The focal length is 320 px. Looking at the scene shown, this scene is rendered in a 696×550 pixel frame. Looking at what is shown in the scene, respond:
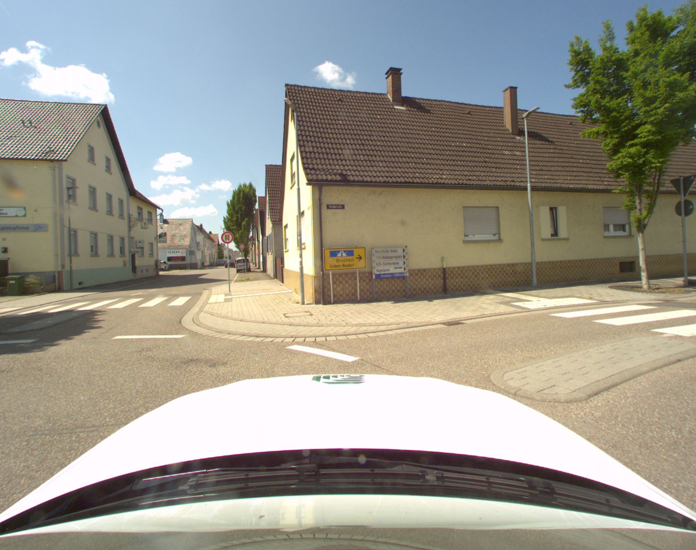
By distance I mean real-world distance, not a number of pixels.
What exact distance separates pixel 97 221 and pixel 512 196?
1082 inches

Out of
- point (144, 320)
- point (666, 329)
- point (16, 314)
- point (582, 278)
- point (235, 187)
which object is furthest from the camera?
point (235, 187)

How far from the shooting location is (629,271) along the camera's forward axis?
14.6 m

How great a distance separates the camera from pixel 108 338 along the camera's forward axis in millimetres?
6840

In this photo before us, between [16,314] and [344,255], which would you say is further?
[16,314]

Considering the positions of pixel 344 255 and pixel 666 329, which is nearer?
pixel 666 329

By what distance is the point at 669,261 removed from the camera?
15444 millimetres

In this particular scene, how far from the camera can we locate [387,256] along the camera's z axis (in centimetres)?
1096

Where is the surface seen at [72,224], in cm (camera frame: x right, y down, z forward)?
(-1802, -324, 2027)

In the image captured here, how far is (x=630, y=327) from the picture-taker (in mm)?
6394

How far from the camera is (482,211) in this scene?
1233cm

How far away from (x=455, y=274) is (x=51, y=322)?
12267 millimetres

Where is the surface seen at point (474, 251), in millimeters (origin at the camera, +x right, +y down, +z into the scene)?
(4640, -873, 12175)

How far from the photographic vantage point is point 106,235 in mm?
24977

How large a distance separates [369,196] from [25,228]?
836 inches

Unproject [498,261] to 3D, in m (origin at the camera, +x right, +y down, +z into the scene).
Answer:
(5.70, -0.55, 12.57)

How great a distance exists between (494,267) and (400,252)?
154 inches

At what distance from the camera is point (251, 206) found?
3477 cm

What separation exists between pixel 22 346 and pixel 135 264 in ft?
94.7

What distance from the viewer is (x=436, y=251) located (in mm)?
11647

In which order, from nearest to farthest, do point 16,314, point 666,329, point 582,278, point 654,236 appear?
point 666,329, point 16,314, point 582,278, point 654,236

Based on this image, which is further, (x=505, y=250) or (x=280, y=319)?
(x=505, y=250)

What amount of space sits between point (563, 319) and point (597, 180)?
1036 centimetres
